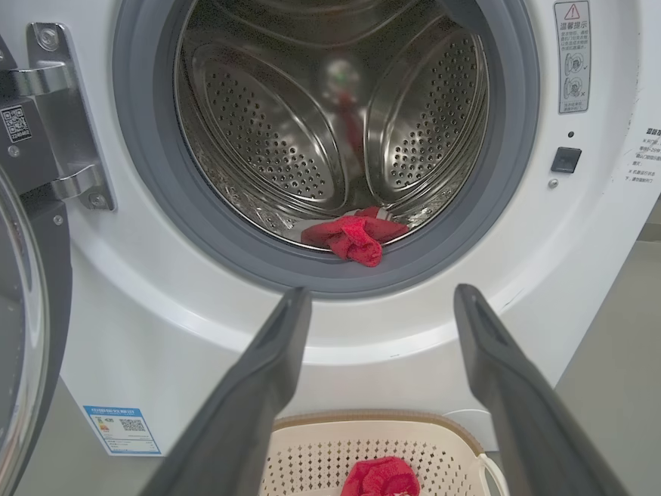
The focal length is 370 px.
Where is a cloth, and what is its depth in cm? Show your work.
Pixel: (379, 491)
Endpoints: (343, 486), (419, 486)
Size in the image = 419 - 343 = 76 px
True size ≈ 10.6 cm
Distance from the camera = focal length · true size / size in the image = 370 · 10.6 / 76 = 51.6 cm
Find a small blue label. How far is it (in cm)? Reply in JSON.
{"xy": [121, 427], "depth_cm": 45.9}
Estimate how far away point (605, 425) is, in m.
0.653
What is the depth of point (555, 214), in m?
0.355
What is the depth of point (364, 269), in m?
0.395
